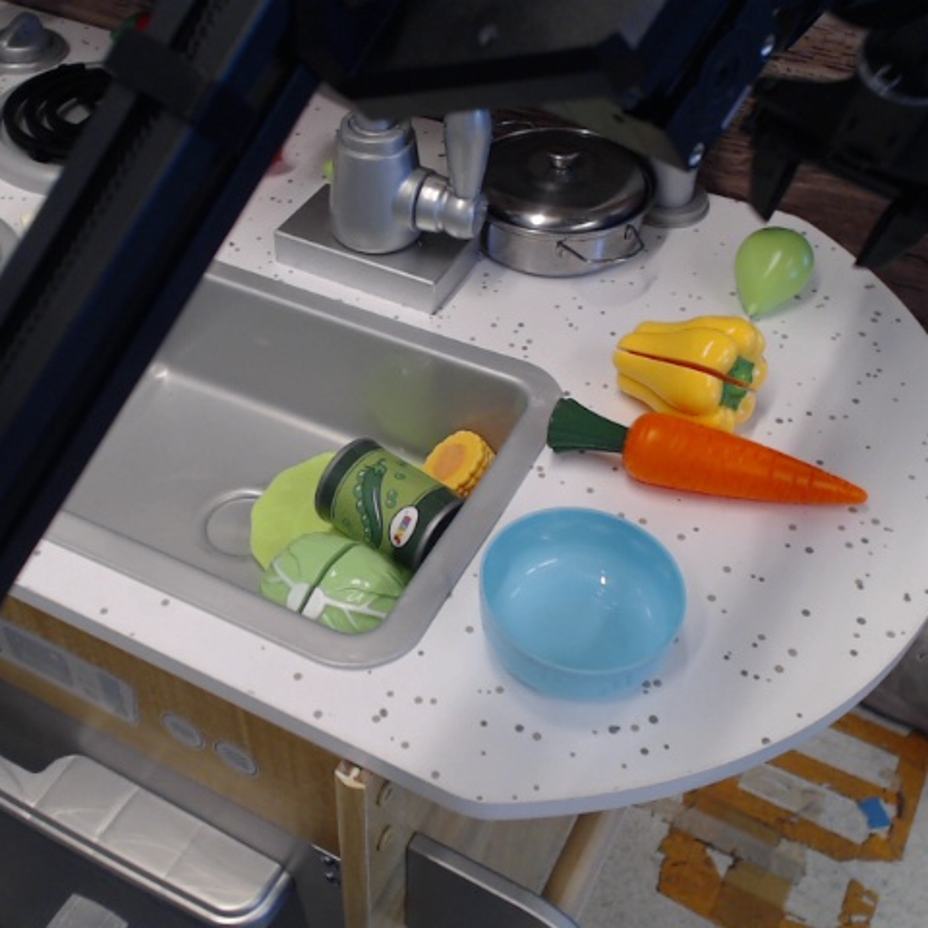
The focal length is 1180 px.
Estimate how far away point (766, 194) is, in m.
0.529
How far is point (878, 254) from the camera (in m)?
0.524
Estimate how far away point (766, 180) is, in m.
0.520
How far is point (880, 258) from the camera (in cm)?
52.6
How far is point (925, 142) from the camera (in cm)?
48.3
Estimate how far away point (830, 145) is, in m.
0.504
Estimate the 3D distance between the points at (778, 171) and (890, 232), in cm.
5.5
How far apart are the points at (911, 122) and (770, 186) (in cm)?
7.6
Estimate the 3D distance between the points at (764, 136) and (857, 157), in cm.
4.1
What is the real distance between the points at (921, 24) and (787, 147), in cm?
9.2
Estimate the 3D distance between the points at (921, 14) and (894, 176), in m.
0.176
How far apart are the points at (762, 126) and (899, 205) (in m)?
0.067
